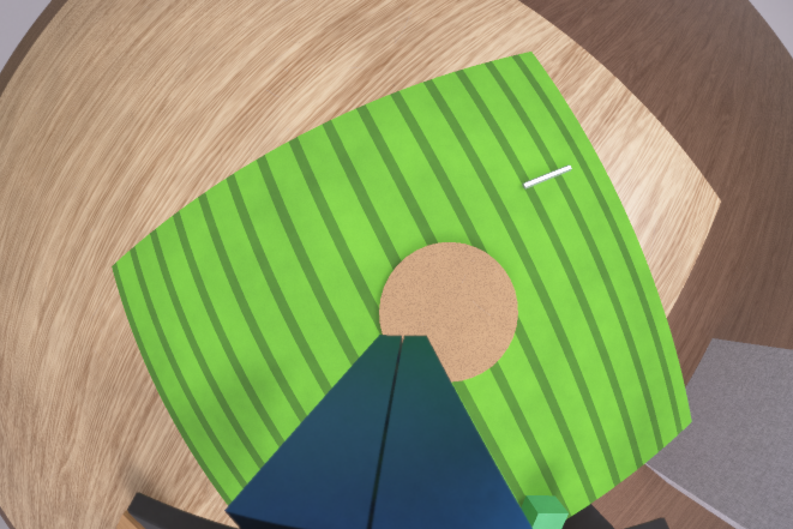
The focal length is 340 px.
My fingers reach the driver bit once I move 0.094 meters to the right, 0.042 meters up and 0.150 meters forward.
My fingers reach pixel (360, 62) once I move 0.047 meters to the left, 0.133 meters up and 0.182 meters forward.
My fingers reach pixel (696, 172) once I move 0.274 meters to the right, 0.062 meters up and 0.185 meters forward.
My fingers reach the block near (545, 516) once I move 0.094 meters to the right, 0.179 meters down and 0.019 meters forward.
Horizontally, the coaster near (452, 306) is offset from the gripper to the right.
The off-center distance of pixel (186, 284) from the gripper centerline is 0.176 meters to the left.
